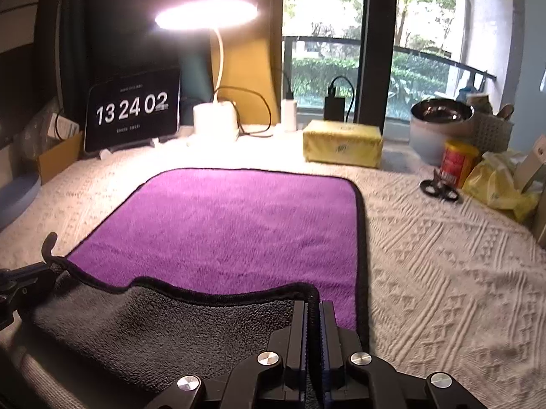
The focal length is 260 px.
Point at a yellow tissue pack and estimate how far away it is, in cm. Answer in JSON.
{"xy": [327, 142], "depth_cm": 36.5}
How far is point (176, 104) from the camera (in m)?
0.453
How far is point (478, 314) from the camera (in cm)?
16.5
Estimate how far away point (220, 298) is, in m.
0.152
